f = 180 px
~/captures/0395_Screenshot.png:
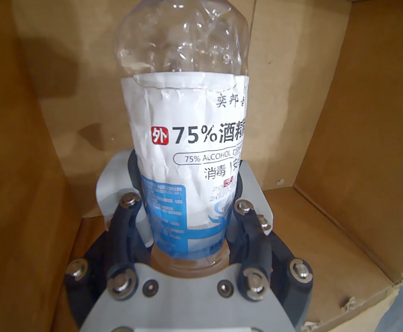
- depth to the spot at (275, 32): 6.3 inches
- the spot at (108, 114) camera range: 6.1 inches
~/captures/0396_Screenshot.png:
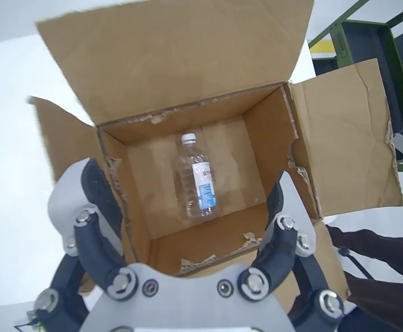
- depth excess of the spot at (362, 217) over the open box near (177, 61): 44.1 inches
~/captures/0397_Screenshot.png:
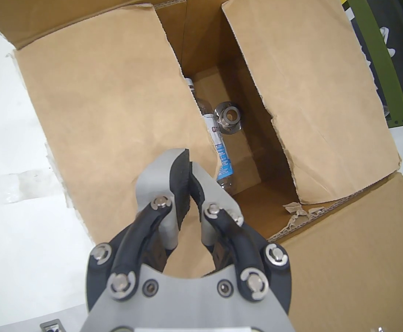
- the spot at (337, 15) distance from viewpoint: 6.8 inches
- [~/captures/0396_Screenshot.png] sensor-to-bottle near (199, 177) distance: 13.5 inches
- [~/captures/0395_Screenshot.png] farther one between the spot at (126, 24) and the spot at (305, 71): the spot at (305, 71)
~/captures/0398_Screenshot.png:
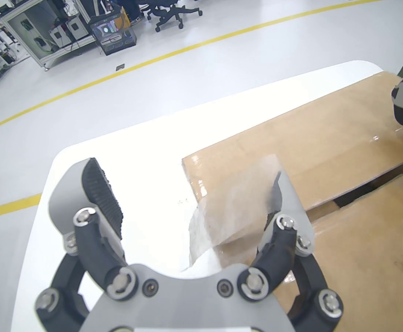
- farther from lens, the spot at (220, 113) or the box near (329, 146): the spot at (220, 113)
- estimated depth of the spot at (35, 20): 82.2 inches
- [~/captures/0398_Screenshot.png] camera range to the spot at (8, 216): 46.6 inches
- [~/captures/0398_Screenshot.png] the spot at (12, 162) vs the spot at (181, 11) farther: the spot at (181, 11)
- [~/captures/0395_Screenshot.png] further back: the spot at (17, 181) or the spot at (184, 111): the spot at (17, 181)
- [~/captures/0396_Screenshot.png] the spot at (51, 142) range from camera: 4.7 inches
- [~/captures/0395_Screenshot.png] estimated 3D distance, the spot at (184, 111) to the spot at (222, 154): 1.0 inches
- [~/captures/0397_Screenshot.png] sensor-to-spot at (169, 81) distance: 5.6 inches
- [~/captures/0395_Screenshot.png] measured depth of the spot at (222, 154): 3.2 inches
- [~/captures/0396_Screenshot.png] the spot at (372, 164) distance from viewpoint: 10.8 inches
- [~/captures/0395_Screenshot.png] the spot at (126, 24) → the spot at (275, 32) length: 6.0 inches
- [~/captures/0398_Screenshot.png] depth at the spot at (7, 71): 119.7 inches
